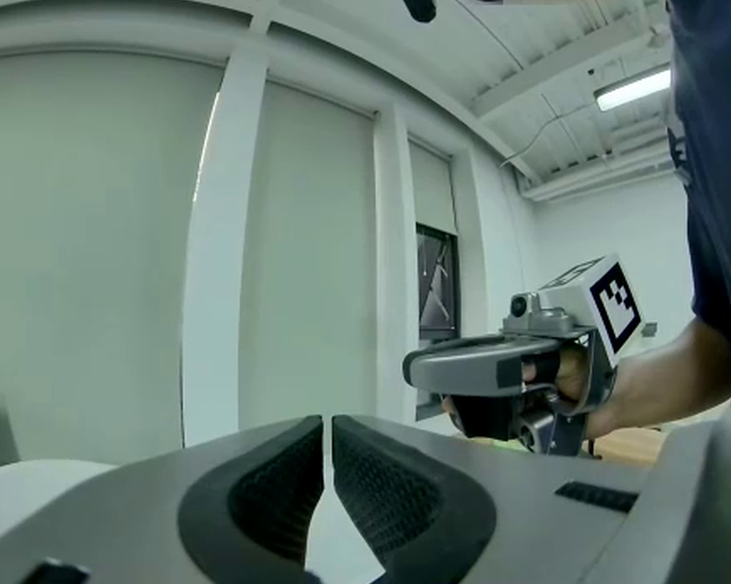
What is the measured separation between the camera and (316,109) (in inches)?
50.66

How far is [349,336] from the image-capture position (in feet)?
4.217

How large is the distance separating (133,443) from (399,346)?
1282 mm

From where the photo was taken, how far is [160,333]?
77.5cm

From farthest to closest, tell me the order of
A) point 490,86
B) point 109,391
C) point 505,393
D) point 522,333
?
point 490,86 > point 109,391 > point 522,333 > point 505,393

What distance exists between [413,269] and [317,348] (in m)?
0.634

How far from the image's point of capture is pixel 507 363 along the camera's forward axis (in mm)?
152

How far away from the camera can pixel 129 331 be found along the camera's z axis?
0.700 metres

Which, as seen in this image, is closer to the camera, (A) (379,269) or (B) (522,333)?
(B) (522,333)

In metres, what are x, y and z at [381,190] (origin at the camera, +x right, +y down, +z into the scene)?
(0.104, -0.600, 1.453)

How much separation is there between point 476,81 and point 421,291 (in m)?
1.622

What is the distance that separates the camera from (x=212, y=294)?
798 mm

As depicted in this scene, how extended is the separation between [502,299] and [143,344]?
2.262m

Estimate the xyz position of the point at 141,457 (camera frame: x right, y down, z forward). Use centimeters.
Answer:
(-86.4, 67.7, 65.8)

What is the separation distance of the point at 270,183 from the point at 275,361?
2.756ft

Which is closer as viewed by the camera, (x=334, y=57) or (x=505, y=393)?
(x=505, y=393)

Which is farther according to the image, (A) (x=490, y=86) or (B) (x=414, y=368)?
(A) (x=490, y=86)

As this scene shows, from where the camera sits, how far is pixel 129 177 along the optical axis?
2.339ft

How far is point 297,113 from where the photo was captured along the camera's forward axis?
1.215 meters

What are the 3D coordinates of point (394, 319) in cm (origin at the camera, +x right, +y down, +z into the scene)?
(15.4, 14.4, 132.2)

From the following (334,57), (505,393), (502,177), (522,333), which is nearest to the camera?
(505,393)

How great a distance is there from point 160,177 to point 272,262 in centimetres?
62.8

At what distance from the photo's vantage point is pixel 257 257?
3.406ft
